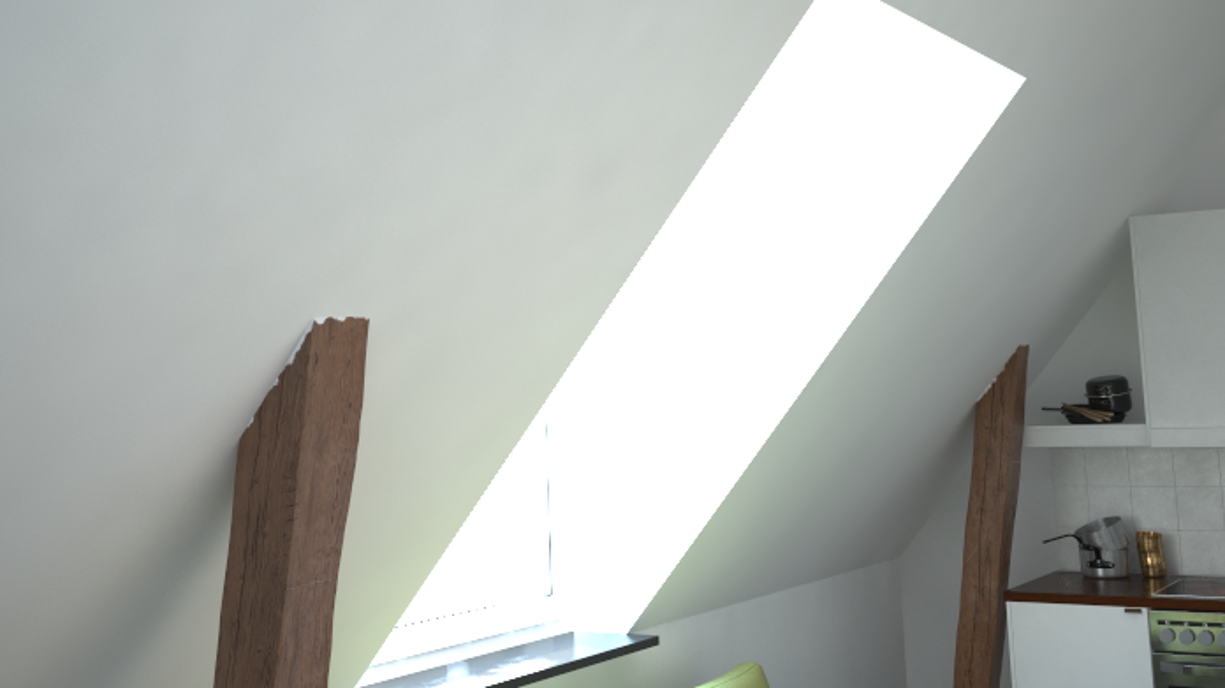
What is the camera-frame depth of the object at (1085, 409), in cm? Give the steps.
Opposite edges: (1041, 405), (1125, 414)
True size parallel to the image plane ~ 35.3 cm
Size in the image = sqrt((1125 - 1041)**2 + (414 - 405)**2) = 84 px
Focal length ~ 1560 px
Depth = focal length * true size / size in the image = 1560 * 35.3 / 84 = 655.6 cm
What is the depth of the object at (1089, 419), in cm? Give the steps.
Opposite edges: (1061, 410), (1125, 418)
True size parallel to the image plane ~ 26.5 cm
Size in the image = sqrt((1125 - 1061)**2 + (418 - 410)**2) = 64 px
Depth = focal length * true size / size in the image = 1560 * 26.5 / 64 = 645.9 cm
